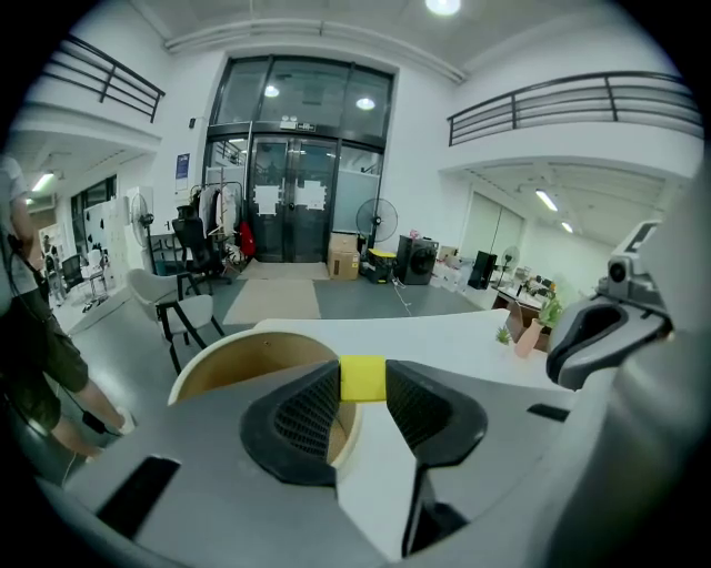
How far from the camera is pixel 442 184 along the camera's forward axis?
320.0 cm

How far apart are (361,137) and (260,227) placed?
266.3 centimetres

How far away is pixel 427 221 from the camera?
344.5 centimetres

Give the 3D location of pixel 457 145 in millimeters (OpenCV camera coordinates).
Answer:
(1878, -2645, 2451)

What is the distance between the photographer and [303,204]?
2.947m

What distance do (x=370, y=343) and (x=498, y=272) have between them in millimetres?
6497

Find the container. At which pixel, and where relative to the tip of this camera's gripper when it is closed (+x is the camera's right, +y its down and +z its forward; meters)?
(250, 365), offset (-0.158, 0.062, 0.081)

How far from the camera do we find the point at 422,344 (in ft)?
1.539

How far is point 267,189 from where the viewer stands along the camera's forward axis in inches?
104.39

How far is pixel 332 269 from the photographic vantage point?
107.44 inches

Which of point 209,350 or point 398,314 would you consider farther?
point 398,314

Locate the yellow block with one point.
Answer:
(363, 379)

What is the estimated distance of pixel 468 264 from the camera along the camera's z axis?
3659 millimetres

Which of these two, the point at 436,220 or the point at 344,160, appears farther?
the point at 436,220

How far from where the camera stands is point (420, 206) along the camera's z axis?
3.284 m

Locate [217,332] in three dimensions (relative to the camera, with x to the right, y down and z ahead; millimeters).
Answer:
(-1343, 479, 1254)

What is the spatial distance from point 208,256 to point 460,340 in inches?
101.30

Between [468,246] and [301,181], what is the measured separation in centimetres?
441.9

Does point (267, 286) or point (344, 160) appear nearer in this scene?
point (267, 286)
